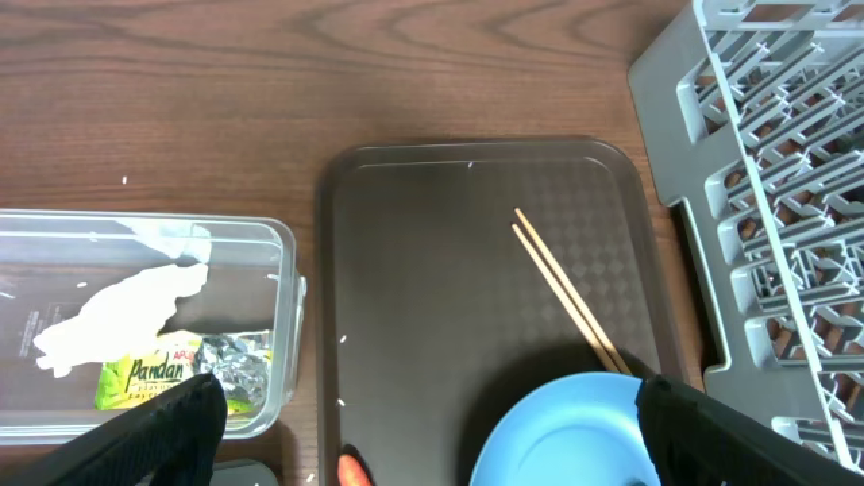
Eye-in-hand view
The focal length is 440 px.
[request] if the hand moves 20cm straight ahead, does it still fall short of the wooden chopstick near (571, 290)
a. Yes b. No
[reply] a.
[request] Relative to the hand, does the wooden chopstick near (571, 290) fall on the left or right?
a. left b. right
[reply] b.
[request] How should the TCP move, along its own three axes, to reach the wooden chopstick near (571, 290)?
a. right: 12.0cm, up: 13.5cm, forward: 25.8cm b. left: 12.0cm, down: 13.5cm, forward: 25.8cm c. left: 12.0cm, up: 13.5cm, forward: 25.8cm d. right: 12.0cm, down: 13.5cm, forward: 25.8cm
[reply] d.
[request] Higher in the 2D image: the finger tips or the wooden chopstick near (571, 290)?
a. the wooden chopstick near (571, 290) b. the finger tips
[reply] a.
